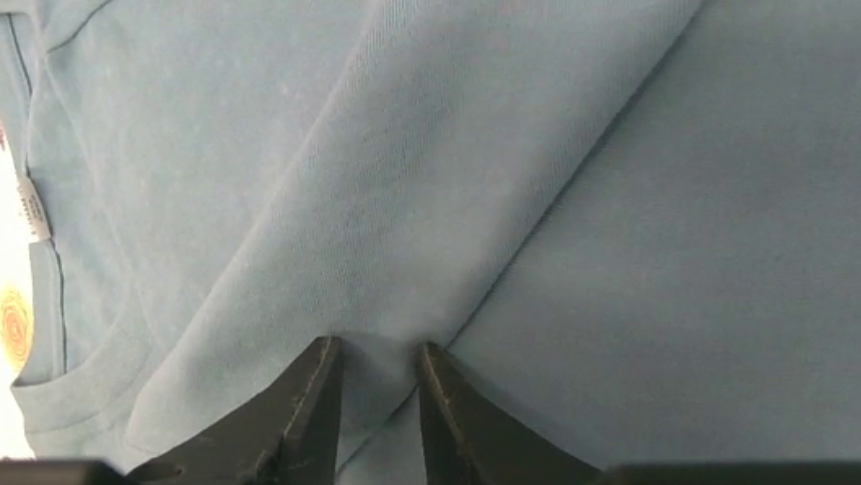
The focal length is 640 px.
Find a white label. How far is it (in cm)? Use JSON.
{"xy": [33, 212], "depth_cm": 25.2}
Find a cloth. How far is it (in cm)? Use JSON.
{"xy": [576, 135], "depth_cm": 11.9}
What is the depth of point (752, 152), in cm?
10.5
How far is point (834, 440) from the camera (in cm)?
10.4
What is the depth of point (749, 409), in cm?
11.1
